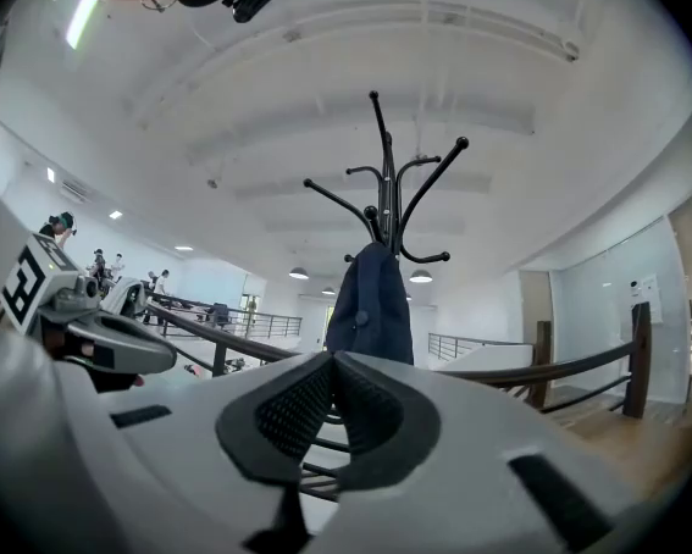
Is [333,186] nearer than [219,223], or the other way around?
[333,186]

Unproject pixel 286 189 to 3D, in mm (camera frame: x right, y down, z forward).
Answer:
(-1283, -1888, 3599)

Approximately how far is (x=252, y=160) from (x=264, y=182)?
0.636 metres

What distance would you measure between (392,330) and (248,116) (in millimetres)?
3206

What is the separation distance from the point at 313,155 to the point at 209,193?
2657 millimetres

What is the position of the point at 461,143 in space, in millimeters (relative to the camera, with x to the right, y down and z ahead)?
(205, -225, 245)

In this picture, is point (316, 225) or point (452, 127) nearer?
point (452, 127)

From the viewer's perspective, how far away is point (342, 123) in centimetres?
207.5

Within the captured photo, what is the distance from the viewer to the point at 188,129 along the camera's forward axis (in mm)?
1820

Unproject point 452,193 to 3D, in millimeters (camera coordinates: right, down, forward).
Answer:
(2094, -1587, 3141)

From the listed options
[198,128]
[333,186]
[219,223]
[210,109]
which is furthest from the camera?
[219,223]

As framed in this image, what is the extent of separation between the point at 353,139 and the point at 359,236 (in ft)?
9.487

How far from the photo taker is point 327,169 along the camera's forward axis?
2.997 meters

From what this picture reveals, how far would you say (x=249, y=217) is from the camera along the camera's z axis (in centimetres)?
452.6

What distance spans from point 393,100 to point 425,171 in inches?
53.78

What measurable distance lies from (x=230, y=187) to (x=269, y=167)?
1.292m

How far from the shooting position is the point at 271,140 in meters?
2.349

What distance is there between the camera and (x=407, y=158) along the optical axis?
255.9 cm

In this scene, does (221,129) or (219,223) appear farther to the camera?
(219,223)

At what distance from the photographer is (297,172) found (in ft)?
10.169

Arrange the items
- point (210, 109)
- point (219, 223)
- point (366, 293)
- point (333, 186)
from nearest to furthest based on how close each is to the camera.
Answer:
point (366, 293), point (210, 109), point (333, 186), point (219, 223)

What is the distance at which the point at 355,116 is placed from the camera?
1957mm

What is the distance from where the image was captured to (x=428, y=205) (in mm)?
3554
